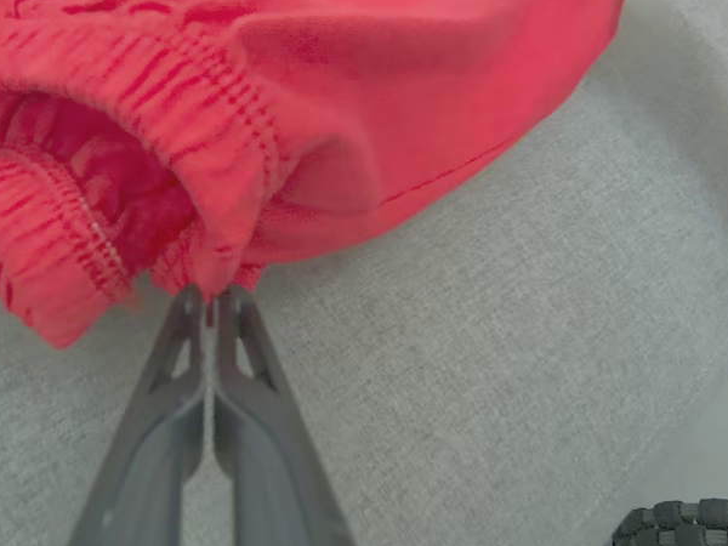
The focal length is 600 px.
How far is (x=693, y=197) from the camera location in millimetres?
287

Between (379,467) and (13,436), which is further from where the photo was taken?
(379,467)

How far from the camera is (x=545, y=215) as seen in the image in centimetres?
23.6

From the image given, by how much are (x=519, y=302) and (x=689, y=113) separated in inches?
6.75

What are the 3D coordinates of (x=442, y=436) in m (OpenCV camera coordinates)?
(0.020, 0.045, 0.177)

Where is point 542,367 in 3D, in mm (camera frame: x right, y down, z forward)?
(53, 29, 206)

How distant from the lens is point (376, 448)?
16.3cm

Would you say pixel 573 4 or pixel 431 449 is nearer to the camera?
pixel 431 449

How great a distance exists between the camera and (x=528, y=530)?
18.3 cm

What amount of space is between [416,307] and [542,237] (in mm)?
66

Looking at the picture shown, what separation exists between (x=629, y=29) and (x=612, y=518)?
0.808 feet

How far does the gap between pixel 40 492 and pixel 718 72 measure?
37.8 cm

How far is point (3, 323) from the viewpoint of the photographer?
0.12 meters

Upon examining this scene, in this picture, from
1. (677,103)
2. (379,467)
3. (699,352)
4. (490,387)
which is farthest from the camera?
(677,103)

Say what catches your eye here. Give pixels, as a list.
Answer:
- elastic waistband (154, 83)

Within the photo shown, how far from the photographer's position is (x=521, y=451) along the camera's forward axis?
0.19m

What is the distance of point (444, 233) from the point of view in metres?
0.21

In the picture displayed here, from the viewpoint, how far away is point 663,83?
32.3cm
